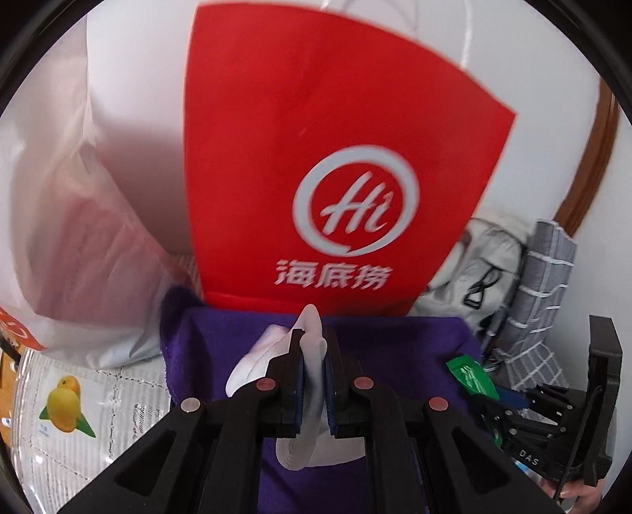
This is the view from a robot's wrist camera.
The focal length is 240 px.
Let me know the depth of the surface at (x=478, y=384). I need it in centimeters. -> 18.3 centimeters
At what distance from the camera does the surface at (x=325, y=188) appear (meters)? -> 0.142 meters
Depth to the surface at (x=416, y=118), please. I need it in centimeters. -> 11.2 centimeters
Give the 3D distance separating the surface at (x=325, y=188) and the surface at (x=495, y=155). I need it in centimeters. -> 14.0 centimeters
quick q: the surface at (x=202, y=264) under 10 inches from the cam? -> Yes
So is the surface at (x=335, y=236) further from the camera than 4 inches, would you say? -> Yes
